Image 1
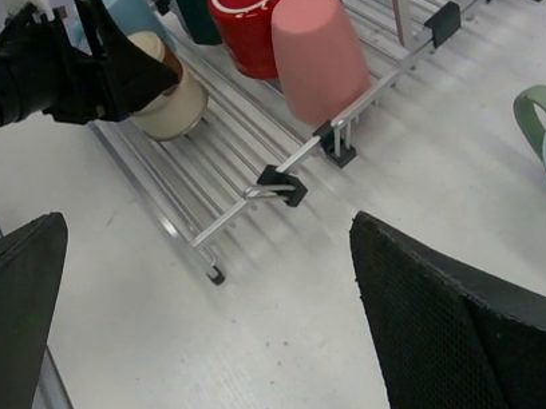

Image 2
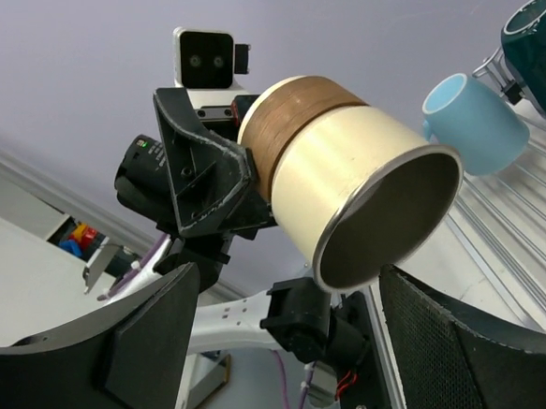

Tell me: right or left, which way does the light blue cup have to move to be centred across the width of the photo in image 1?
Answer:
right
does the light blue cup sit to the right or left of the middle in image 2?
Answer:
right
